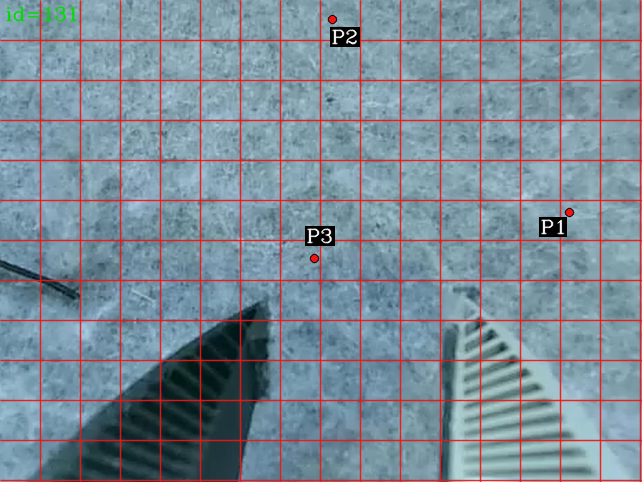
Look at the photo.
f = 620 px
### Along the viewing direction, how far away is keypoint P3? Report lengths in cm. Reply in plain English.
The camera is 14.1 cm from keypoint P3.

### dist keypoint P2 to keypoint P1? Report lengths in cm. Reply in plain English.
Roughly 7.0 cm in a straight line.

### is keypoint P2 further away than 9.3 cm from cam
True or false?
True

